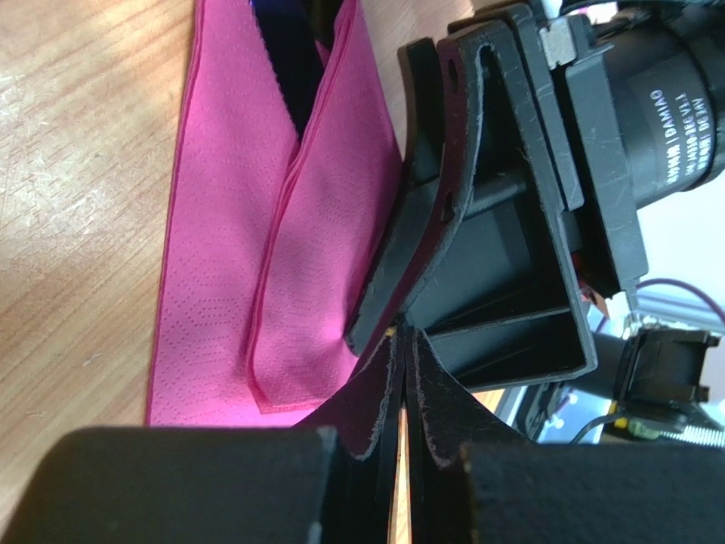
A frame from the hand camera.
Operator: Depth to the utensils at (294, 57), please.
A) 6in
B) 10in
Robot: A
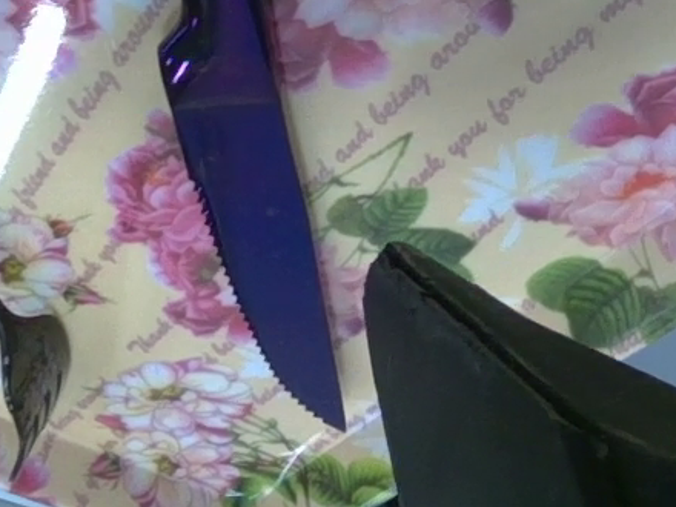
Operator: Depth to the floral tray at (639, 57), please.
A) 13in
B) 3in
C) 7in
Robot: C
